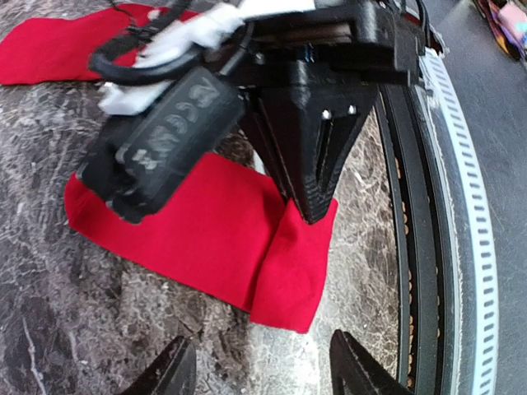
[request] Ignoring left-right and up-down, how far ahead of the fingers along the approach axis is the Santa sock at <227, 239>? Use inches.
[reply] 2.8 in.
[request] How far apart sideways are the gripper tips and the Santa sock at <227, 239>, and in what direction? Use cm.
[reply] 1.8 cm left.
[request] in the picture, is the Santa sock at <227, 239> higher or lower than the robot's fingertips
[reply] Higher.
